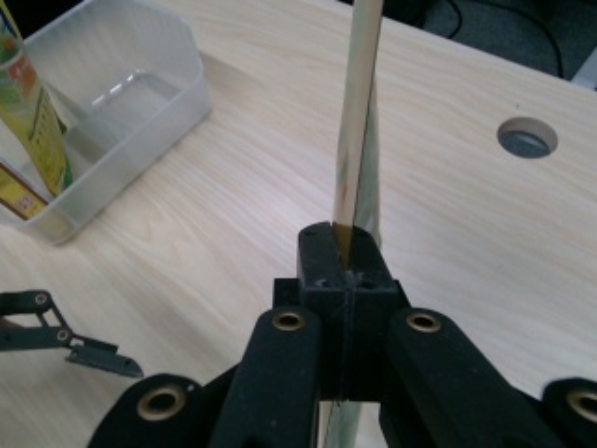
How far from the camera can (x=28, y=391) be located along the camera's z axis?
29.9 centimetres

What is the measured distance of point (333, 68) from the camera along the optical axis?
17.36 inches

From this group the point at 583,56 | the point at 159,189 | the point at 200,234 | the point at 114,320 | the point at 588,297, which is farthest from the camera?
the point at 583,56

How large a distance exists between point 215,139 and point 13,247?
0.704 ft

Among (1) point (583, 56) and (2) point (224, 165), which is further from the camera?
(1) point (583, 56)

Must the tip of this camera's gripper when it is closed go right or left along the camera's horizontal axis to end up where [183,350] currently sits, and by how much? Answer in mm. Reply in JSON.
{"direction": "left", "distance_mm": 92}

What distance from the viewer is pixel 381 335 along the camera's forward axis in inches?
3.11

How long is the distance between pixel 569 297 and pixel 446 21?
1524mm

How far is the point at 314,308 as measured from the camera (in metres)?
0.08

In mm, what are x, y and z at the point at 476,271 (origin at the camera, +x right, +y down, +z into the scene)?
(132, 35, 303)

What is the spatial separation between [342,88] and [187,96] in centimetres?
15.7

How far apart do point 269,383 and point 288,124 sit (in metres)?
0.37

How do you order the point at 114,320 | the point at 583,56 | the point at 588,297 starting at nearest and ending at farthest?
the point at 588,297 < the point at 114,320 < the point at 583,56

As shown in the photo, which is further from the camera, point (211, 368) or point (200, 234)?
point (200, 234)

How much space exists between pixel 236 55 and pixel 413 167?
25.6cm

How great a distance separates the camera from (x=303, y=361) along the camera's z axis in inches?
2.46

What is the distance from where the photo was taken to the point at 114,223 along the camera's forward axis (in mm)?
370

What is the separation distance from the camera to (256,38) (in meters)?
0.49

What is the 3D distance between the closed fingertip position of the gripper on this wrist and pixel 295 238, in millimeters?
226

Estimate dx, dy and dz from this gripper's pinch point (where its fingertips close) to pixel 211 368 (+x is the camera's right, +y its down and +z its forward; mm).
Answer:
(-69, 98, 178)

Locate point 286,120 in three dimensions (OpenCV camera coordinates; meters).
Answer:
(-0.012, -0.104, 0.409)

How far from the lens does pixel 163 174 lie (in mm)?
392

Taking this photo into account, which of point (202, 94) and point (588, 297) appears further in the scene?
point (202, 94)

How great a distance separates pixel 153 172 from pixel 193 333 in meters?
0.17

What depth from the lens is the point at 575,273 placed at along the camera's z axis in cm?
29.2

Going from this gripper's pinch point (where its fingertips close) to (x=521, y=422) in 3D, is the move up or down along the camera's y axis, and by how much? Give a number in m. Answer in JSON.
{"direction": "down", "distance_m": 0.018}

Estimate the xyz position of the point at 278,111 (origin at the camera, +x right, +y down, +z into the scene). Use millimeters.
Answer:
(-20, -116, 417)
